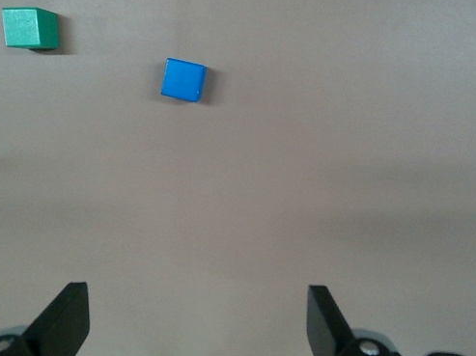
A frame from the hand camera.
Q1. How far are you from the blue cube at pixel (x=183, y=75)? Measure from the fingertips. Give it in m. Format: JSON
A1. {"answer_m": 0.375}

